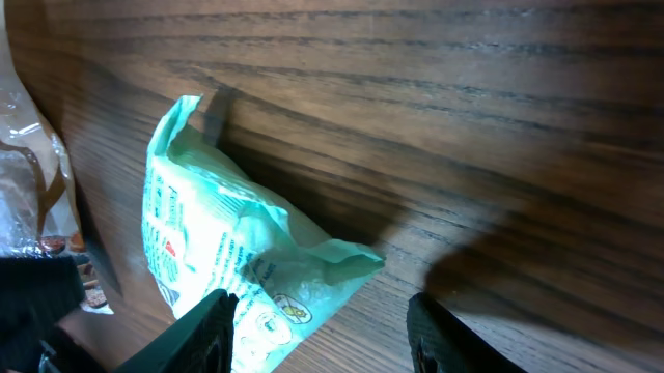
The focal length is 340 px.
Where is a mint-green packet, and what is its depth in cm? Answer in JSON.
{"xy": [231, 239], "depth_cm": 9.2}
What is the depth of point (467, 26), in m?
0.066
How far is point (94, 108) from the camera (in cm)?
15.5
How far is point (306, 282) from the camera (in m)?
0.089
